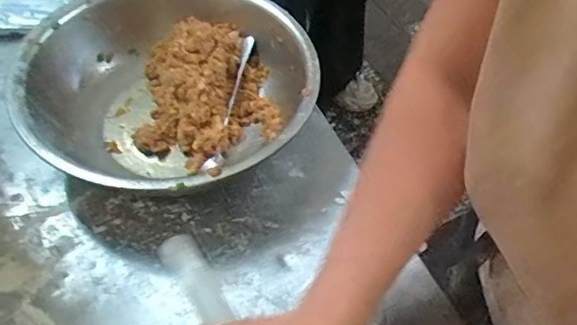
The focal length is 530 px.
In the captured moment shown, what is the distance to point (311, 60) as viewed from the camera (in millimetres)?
526

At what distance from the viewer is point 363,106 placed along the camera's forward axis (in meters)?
1.732

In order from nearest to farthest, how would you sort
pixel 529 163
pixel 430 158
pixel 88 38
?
1. pixel 529 163
2. pixel 430 158
3. pixel 88 38

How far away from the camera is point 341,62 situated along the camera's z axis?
1489mm

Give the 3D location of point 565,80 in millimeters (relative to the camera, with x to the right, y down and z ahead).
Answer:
(112, -33, 210)

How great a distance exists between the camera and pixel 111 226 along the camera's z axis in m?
0.500

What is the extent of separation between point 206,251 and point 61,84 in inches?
9.23

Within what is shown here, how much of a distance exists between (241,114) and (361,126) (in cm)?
116.8

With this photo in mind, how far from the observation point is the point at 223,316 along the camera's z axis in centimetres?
45.1

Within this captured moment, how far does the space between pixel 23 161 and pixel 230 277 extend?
0.241 metres

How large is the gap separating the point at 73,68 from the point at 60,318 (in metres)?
0.254

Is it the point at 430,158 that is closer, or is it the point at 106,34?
the point at 430,158

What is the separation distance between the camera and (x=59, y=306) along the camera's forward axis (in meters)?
0.453

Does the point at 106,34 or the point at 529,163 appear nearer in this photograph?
the point at 529,163

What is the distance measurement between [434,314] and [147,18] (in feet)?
1.414

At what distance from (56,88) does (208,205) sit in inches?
7.75

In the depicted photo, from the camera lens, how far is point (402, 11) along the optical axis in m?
2.284

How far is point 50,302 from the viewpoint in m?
0.454

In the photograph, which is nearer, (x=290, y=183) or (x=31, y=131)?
(x=31, y=131)

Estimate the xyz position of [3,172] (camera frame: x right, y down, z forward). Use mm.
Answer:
(-272, 9, 529)

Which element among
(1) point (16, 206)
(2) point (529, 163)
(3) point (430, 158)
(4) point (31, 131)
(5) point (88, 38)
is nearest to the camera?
(2) point (529, 163)

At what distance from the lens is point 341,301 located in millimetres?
366

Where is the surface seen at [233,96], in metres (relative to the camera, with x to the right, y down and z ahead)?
(-0.058, -0.070, 0.570)
